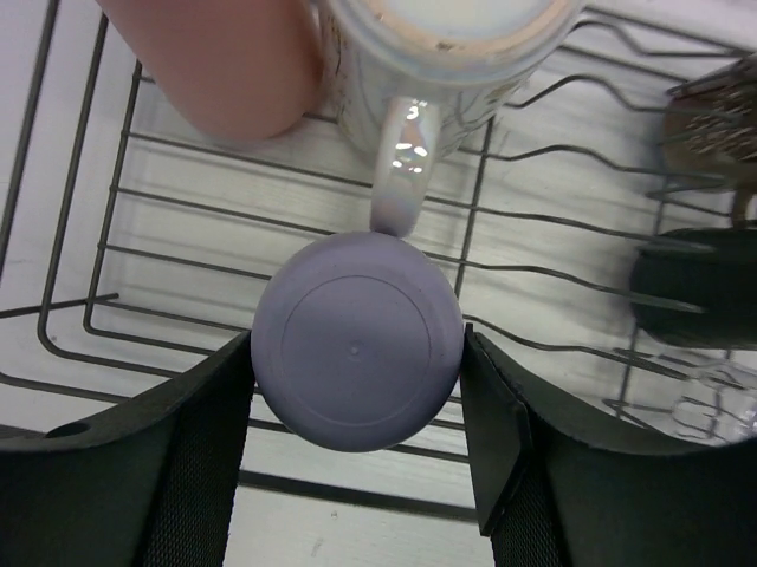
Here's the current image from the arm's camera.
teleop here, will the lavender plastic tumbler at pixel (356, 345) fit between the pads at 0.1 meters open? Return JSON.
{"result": true}
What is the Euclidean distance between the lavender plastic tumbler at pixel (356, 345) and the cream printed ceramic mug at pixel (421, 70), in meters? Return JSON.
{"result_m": 0.081}
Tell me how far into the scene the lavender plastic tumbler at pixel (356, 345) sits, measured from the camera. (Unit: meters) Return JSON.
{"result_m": 0.122}
